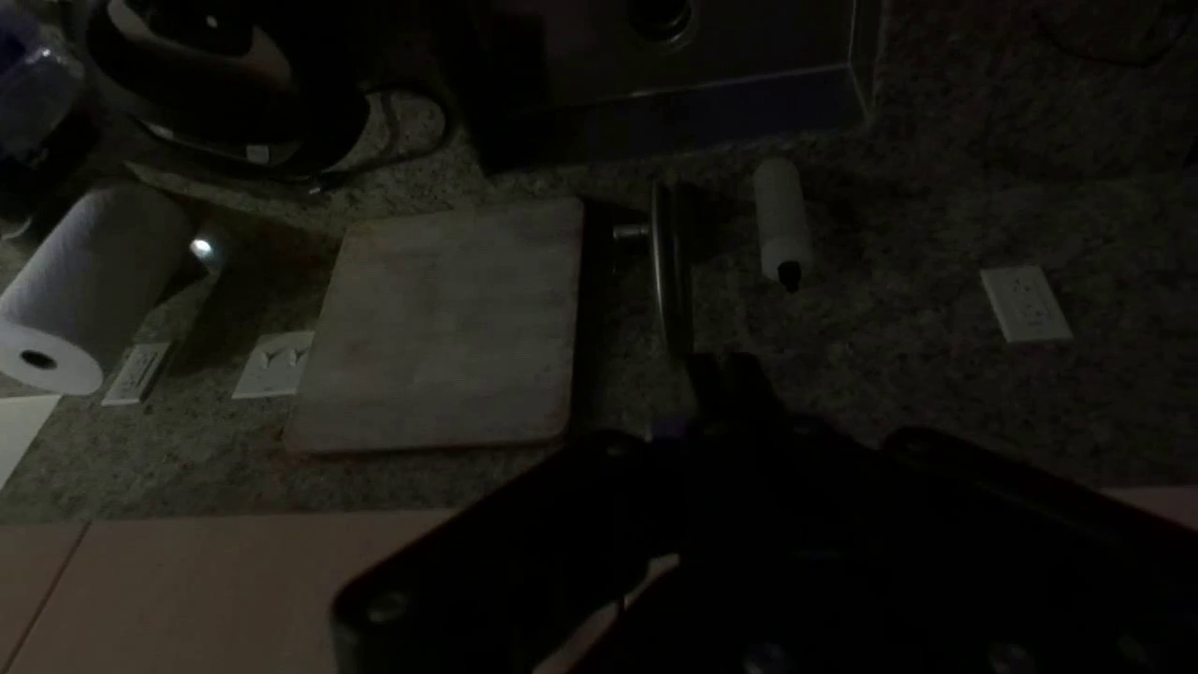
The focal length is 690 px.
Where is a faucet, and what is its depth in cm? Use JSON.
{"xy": [667, 261], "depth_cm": 66.9}
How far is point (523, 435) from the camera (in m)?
0.805
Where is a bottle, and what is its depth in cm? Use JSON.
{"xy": [781, 211], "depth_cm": 86.6}
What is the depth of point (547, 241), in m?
0.972
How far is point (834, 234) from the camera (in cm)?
94.0
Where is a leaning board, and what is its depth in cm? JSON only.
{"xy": [449, 327], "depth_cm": 92.5}
